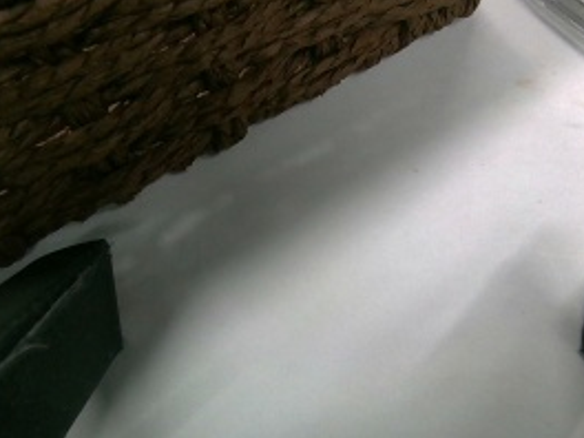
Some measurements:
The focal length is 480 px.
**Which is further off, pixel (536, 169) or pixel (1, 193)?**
When pixel (536, 169) and pixel (1, 193) are compared by camera distance, the farther is pixel (536, 169).

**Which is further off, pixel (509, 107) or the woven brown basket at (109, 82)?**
When pixel (509, 107) and the woven brown basket at (109, 82) are compared by camera distance, the farther is pixel (509, 107).

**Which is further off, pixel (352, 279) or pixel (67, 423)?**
When pixel (352, 279) and pixel (67, 423) are compared by camera distance, the farther is pixel (352, 279).

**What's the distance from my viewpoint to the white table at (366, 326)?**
Seen from the camera, the white table at (366, 326) lies at a depth of 95 millimeters.

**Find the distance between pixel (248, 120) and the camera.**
The z-distance from the camera to pixel (248, 120) is 111 millimeters.

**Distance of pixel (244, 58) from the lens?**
The range from the camera to pixel (244, 58) is 96 millimeters.

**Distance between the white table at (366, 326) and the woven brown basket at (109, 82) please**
Straight-line distance, the white table at (366, 326) to the woven brown basket at (109, 82): 66 millimeters.

